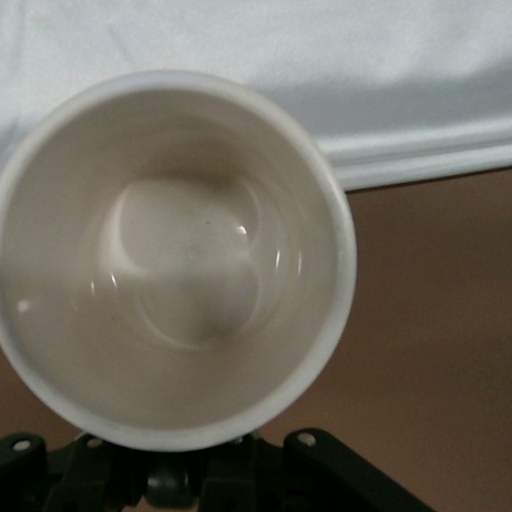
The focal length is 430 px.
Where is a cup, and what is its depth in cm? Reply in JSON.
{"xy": [170, 248], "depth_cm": 18.4}
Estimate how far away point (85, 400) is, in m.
0.116
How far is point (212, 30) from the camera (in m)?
0.224
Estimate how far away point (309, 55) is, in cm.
21.9
